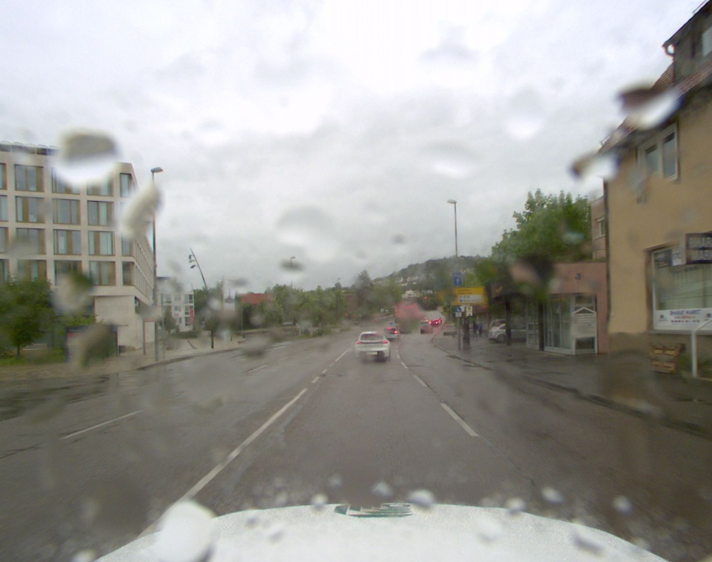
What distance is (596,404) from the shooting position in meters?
9.02

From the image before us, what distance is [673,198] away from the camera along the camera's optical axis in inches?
494

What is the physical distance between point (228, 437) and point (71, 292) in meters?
52.4

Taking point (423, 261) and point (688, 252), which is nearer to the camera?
point (688, 252)

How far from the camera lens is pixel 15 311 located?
29910 mm

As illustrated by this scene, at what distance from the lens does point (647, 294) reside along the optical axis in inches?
536

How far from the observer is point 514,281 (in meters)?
30.9

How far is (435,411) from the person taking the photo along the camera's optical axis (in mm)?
8425

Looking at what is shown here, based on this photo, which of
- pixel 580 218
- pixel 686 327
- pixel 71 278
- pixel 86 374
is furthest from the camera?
pixel 71 278

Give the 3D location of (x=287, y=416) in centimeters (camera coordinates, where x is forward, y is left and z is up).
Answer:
(817, 121, -241)

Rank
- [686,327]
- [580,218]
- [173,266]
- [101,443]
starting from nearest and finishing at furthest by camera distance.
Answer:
[101,443] → [686,327] → [173,266] → [580,218]

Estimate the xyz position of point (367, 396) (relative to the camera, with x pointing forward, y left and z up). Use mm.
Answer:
(10461, -268, -2637)

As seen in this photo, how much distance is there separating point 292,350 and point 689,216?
2789 centimetres

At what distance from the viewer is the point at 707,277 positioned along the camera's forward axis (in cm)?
1186

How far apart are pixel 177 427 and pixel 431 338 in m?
25.7

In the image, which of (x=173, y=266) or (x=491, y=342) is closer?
(x=173, y=266)

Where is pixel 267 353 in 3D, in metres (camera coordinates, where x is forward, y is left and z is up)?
(31.65, 5.99, -4.96)

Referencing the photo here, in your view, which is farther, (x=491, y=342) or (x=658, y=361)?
(x=491, y=342)

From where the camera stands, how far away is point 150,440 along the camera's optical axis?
6702 millimetres

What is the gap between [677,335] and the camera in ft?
40.0

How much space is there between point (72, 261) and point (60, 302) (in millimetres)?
21783

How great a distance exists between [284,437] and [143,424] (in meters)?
3.37

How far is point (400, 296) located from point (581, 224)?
45.3 feet
